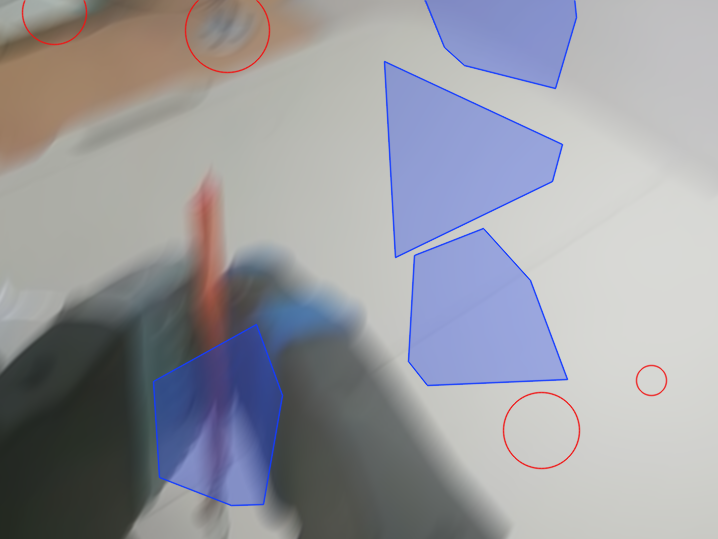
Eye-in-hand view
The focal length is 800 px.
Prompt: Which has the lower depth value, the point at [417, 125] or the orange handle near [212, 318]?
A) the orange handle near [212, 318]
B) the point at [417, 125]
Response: A

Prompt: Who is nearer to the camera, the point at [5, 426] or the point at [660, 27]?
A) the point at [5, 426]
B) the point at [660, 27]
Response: A

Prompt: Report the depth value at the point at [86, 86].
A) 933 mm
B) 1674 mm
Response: A

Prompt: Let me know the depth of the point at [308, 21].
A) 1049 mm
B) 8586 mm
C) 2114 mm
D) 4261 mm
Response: A

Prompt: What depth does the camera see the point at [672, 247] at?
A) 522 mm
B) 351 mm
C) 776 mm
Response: A

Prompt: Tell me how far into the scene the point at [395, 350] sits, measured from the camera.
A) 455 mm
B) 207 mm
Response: A

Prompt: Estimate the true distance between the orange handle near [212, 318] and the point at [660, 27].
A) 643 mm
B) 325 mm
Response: A

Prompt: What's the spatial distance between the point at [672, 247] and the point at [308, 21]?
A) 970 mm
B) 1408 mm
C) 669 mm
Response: C

